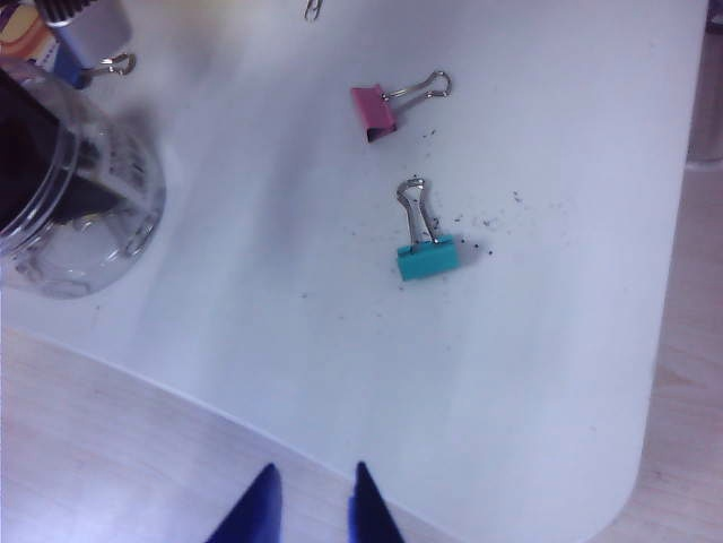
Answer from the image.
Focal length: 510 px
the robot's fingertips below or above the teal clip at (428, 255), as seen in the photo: below
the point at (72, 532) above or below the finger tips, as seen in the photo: below
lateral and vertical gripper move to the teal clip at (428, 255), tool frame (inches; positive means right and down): (1, 1)
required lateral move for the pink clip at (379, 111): right
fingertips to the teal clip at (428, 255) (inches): 5
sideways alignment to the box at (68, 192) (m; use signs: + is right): -0.12
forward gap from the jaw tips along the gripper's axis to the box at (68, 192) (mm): 135
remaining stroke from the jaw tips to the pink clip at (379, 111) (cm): 20
